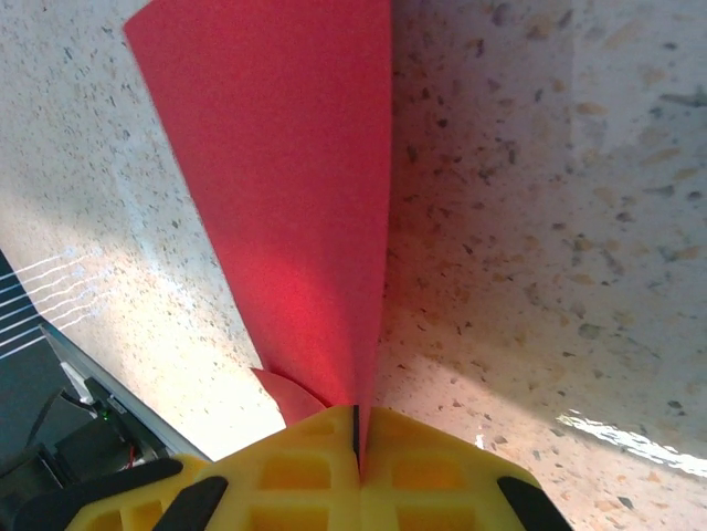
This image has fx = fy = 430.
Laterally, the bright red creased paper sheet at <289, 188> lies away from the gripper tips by 0.017 meters to the left.
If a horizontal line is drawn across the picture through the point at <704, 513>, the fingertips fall above it.
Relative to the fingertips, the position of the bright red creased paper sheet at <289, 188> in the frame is higher.
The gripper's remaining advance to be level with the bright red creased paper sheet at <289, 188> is 0.035 meters.
